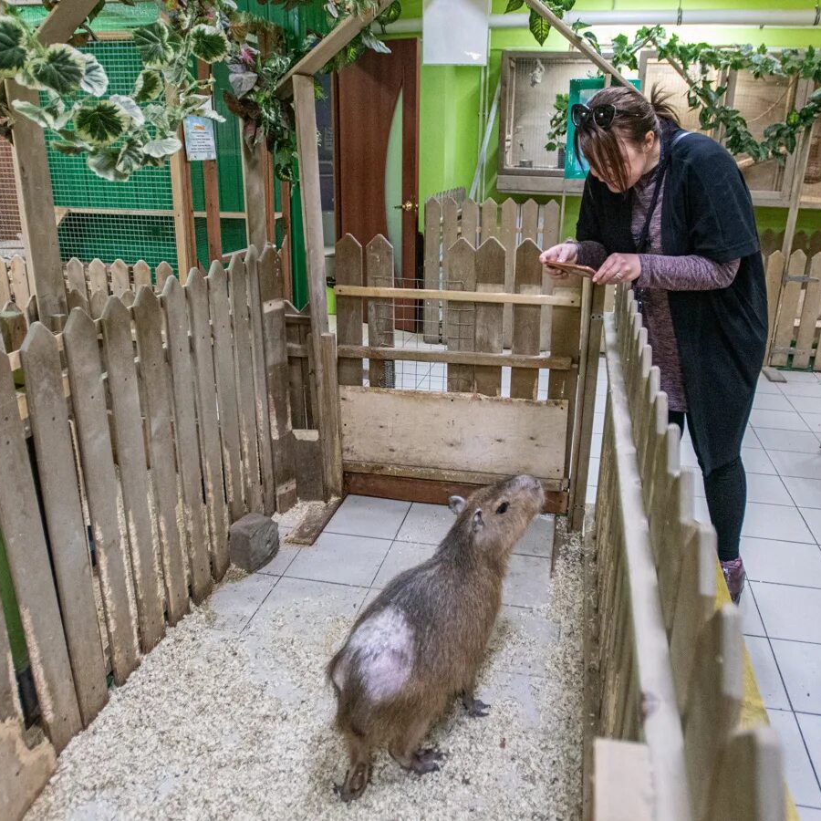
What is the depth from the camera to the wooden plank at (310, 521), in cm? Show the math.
Edges: (334, 497), (298, 545)
Real span across the line of sight ≈ 26.1 cm
Span in pixels = √((334 − 298)² + (545 − 497)²) = 60 px
Focal length ≈ 750 px
Depth = focal length × real span ÷ span in pixels = 750 × 26.1 ÷ 60 = 326.2 cm
